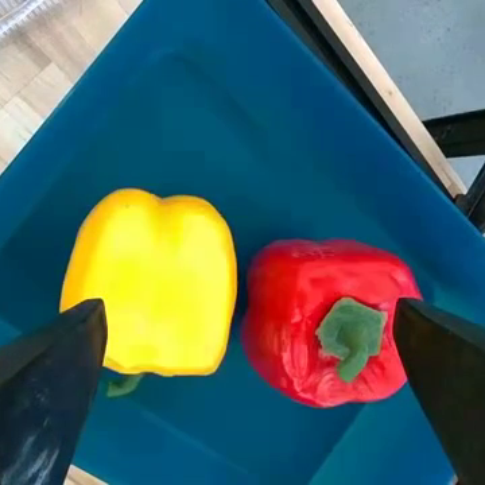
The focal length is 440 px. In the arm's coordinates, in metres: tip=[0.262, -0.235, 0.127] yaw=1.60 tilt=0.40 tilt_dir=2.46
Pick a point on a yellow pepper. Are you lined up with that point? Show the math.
Yellow pepper: pixel (152, 257)
Going straight down, the gripper lands at: (199, 287)
Gap right in the picture ≈ -0.018 m
Gap up in the picture ≈ 0.011 m
Picture right, in the arm's axes = (cos(yaw), sin(yaw)) = (cos(1.60), sin(1.60)) = (-0.029, 1.000)
Picture up, in the arm's axes = (-sin(yaw), cos(yaw)) = (-1.000, -0.029)
Move = gap right × picture right + gap up × picture up = -0.018 × (-0.029, 1.000) + 0.011 × (-1.000, -0.029) = (-0.010, -0.018) m
New position = tip + move = (0.262, -0.235) + (-0.010, -0.018) = (0.252, -0.253) m
Length of the move = √((-0.010)² + (-0.018)²) = 0.021 m
Lined up (within 0.02 m)? 0.021 ≥ 0.02, so no
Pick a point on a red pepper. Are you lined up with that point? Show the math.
Red pepper: pixel (326, 287)
Going straight down, the gripper lands at: (199, 287)
Gap right in the picture ≈ 0.055 m
Gap up in the picture ≈ -0.004 m
Picture right, in the arm's axes = (cos(yaw), sin(yaw)) = (cos(1.60), sin(1.60)) = (-0.029, 1.000)
Picture up, in the arm's axes = (-sin(yaw), cos(yaw)) = (-1.000, -0.029)
Move = gap right × picture right + gap up × picture up = 0.055 × (-0.029, 1.000) + (-0.004) × (-1.000, -0.029) = (0.002, 0.055) m
New position = tip + move = (0.262, -0.235) + (0.002, 0.055) = (0.264, -0.180) m
Length of the move = √(0.002² + 0.055²) = 0.055 m
Lined up (within 0.02 m)? 0.055 ≥ 0.02, so no
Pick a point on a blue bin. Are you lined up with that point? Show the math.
Blue bin: pixel (206, 113)
Going straight down, the gripper lands at: (199, 287)
Gap right in the picture ≈ 0.020 m
Gap up in the picture ≈ 0.080 m
Picture right, in the arm's axes = (cos(yaw), sin(yaw)) = (cos(1.60), sin(1.60)) = (-0.029, 1.000)
Picture up, in the arm's axes = (-sin(yaw), cos(yaw)) = (-1.000, -0.029)
Move = gap right × picture right + gap up × picture up = 0.020 × (-0.029, 1.000) + 0.080 × (-1.000, -0.029) = (-0.081, 0.018) m
New position = tip + move = (0.262, -0.235) + (-0.081, 0.018) = (0.181, -0.217) m
Length of the move = √((-0.081)² + 0.018²) = 0.083 m
Lined up (within 0.02 m)? 0.083 ≥ 0.02, so no
